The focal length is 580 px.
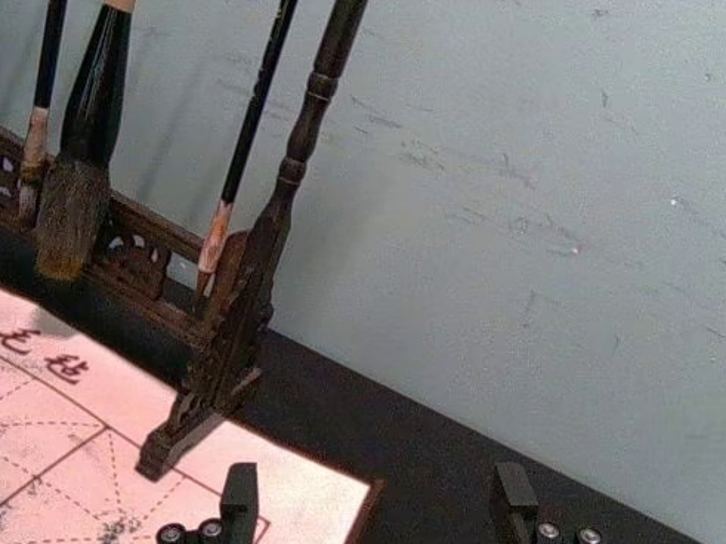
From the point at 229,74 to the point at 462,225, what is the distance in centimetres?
19.3

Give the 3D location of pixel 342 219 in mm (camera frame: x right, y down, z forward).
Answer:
(-15, -37, 415)

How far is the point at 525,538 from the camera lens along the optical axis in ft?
0.46

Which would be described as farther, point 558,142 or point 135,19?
point 135,19

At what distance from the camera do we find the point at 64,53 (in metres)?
0.44

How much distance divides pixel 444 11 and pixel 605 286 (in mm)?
202

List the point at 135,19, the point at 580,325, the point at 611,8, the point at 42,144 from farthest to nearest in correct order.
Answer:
the point at 135,19 > the point at 580,325 > the point at 611,8 > the point at 42,144

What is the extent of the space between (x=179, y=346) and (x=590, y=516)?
29.7 cm

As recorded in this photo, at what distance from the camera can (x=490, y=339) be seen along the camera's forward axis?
0.41 meters

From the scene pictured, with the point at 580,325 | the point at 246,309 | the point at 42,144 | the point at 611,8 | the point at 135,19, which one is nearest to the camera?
the point at 246,309

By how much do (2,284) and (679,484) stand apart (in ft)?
1.57

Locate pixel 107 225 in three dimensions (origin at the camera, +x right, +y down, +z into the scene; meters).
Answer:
(-0.139, -0.025, 0.314)

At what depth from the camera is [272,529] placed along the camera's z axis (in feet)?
0.93

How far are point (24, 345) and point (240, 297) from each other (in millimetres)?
148

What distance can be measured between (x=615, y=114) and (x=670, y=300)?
123 millimetres

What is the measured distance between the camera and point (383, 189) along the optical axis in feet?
1.32

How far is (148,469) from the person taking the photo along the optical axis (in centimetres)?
28.3

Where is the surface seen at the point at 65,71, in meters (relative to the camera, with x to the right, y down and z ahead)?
(-0.229, -0.155, 0.447)

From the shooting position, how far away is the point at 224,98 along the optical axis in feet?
1.37

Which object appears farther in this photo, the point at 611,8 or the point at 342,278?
the point at 342,278

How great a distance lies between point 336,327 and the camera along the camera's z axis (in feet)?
1.44

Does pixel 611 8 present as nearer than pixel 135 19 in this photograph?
Yes

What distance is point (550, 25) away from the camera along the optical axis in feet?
1.16
